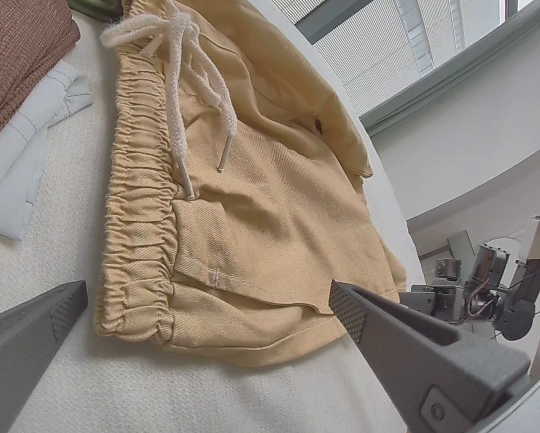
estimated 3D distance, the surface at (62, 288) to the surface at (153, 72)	0.11 m
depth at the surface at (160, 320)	0.09 m
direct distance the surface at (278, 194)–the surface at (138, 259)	0.13 m
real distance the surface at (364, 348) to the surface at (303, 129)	0.21 m
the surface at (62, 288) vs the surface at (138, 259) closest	the surface at (62, 288)
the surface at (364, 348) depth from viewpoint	0.09 m
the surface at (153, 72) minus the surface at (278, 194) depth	-0.09 m
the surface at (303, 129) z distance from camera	0.25 m
